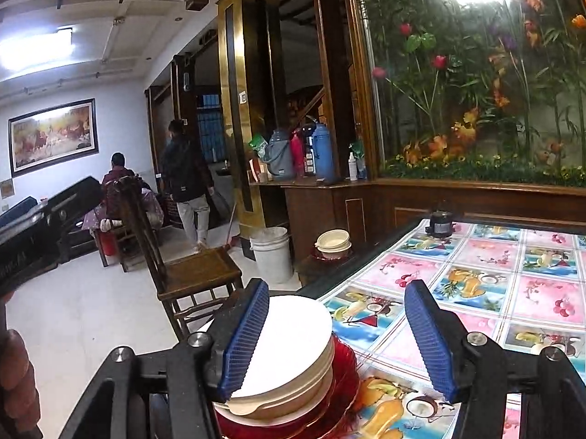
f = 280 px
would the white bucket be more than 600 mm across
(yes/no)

No.

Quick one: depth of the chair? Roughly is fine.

1356 mm.

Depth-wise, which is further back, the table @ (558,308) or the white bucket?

The white bucket.

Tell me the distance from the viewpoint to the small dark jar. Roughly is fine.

667 mm.

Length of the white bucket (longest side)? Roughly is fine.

433 mm.

